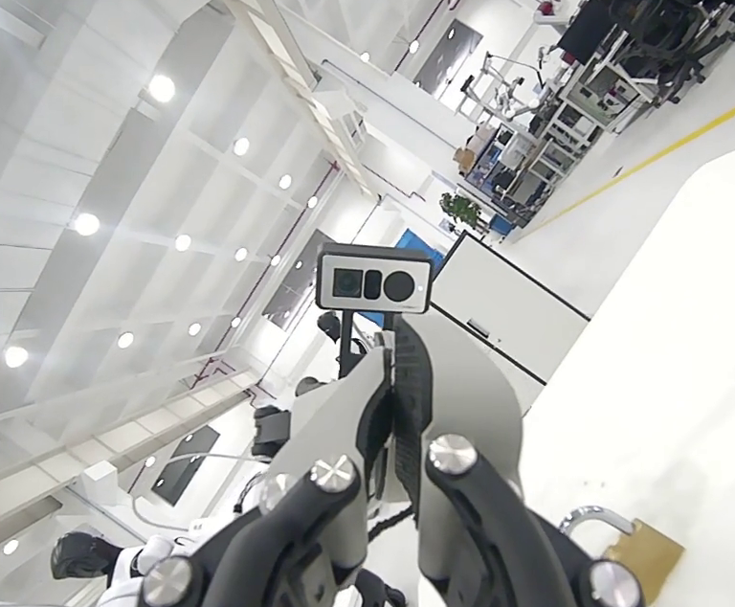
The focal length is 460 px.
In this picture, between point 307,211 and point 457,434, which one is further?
point 307,211

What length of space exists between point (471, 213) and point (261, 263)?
2590 mm

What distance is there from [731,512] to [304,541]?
22.2 centimetres

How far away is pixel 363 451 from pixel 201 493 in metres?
5.482

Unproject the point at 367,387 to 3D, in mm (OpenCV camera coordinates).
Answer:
(1, 20, 113)

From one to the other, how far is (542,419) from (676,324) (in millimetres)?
169

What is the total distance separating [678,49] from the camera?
10.360ft

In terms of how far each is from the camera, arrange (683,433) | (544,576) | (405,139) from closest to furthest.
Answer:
(544,576)
(683,433)
(405,139)

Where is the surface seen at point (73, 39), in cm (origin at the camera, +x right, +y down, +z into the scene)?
(-160.2, -145.5, 259.0)

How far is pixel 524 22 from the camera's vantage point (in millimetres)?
5213

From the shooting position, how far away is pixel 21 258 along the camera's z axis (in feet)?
10.034

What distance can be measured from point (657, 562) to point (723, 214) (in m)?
0.290

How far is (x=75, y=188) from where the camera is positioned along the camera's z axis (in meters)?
3.111

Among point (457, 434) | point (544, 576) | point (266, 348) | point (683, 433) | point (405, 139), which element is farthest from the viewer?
point (266, 348)

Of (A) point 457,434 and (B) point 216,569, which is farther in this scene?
(A) point 457,434

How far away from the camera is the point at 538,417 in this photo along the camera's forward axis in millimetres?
471

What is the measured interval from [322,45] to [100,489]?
4.400m

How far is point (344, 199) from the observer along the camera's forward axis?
5.815 meters

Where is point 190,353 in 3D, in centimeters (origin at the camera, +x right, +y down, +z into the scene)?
(-209.0, 57.5, 560.1)

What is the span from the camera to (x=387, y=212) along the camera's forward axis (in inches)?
225.50

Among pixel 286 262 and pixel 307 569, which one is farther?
pixel 286 262

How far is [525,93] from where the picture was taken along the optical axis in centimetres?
489.6

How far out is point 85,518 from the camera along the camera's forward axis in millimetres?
4022
